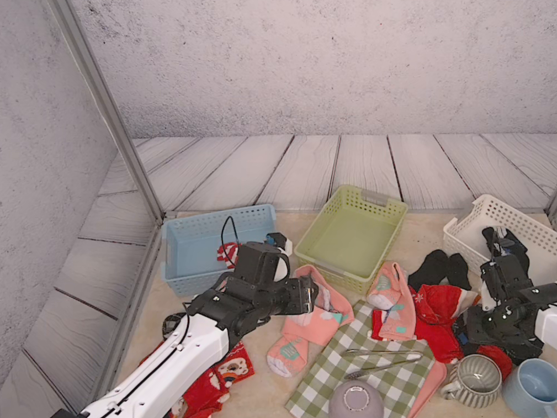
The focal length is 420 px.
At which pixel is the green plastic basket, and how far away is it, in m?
(349, 239), 1.216 m
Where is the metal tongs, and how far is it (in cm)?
(408, 359), 92.8 cm
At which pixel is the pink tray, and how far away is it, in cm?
(436, 377), 90.2 cm
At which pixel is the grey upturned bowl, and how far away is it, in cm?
(356, 408), 80.0 cm
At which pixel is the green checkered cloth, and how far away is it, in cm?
(399, 369), 91.3 cm
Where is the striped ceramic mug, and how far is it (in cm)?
(475, 380), 90.0 cm
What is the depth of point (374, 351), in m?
0.944
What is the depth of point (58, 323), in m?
0.822
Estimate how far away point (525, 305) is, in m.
0.615
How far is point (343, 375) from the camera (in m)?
0.902
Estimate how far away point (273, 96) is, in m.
1.004
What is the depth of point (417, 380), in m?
0.892
